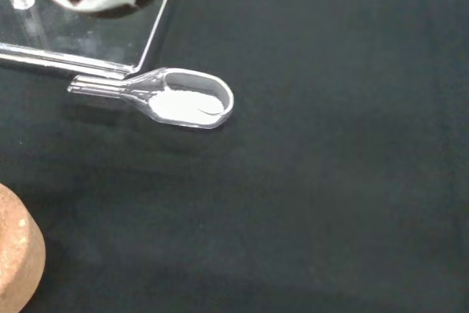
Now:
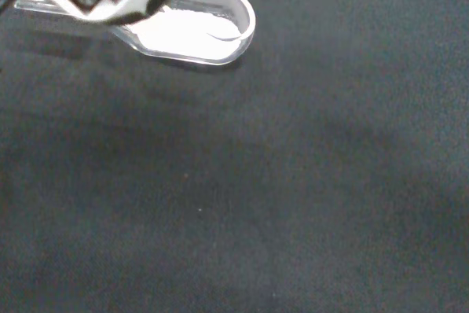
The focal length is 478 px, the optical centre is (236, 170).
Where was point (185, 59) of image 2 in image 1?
[186, 125]
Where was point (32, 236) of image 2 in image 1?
[95, 245]
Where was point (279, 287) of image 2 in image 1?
[253, 272]
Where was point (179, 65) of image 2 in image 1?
[182, 129]
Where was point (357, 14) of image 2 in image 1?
[302, 90]
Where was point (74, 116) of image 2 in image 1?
[114, 166]
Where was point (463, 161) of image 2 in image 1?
[368, 190]
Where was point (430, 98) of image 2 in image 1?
[349, 149]
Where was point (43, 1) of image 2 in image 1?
[87, 86]
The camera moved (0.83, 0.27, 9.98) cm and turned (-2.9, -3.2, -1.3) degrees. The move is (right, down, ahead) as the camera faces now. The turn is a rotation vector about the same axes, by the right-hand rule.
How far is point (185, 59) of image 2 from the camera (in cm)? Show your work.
Same point in image 1: (186, 125)
Lens distortion: small
Corrected for the turn = (186, 125) rotated by (2.9, 3.2, 1.3) degrees = (214, 100)
Parallax in y = 100 - 59 = 41 px
Pixels from centre = 100 - 170 = -70 px
Depth = (focal length × move down - pixels from centre × move ahead) / parallax = (478 × 0.27 - (-70) × 9.98) / 41 = (129.06 - (-698.6)) / 41 = 827.66 / 41 = 20.2 cm
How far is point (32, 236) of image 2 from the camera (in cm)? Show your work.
Same point in image 1: (95, 245)
Lens distortion: small
Corrected for the turn = (95, 245) rotated by (2.9, 3.2, 1.3) degrees = (123, 217)
Parallax in x = 123 - 32 = 91 px
Pixels from centre = 123 - 236 = -113 px
Depth = (focal length × move right - pixels from centre × move ahead) / parallax = (478 × 0.83 - (-113) × 9.98) / 91 = (396.74 - (-1127.74)) / 91 = 1524.48 / 91 = 16.8 cm
